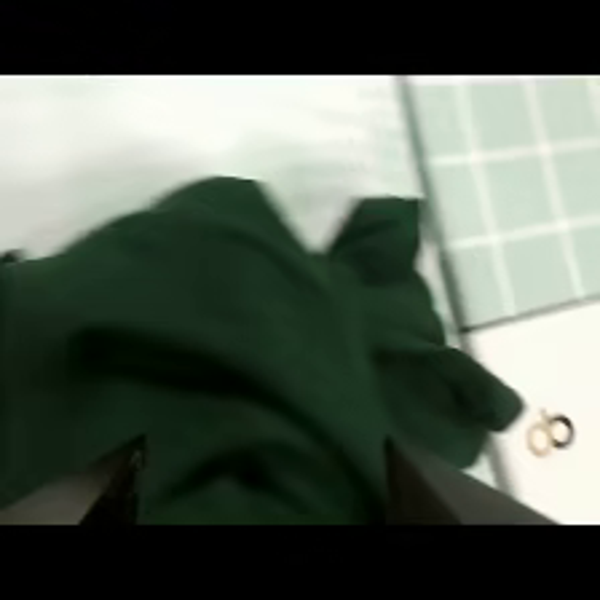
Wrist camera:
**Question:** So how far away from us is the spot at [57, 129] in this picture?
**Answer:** 305 mm

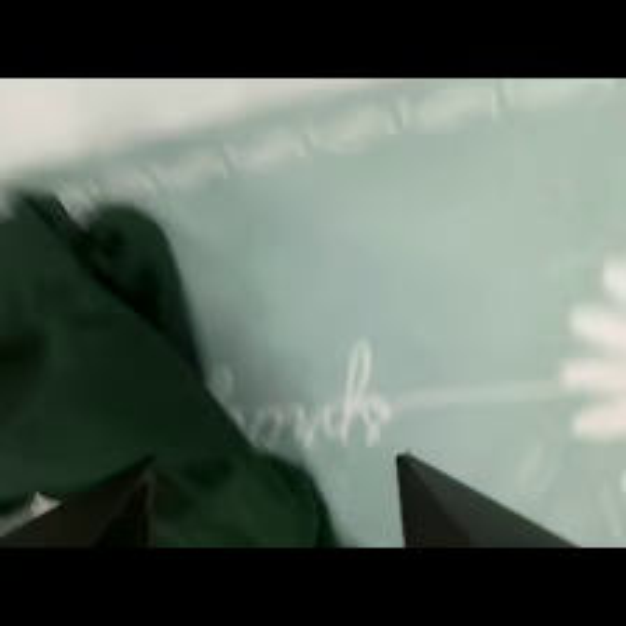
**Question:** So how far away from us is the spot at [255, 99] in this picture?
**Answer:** 255 mm

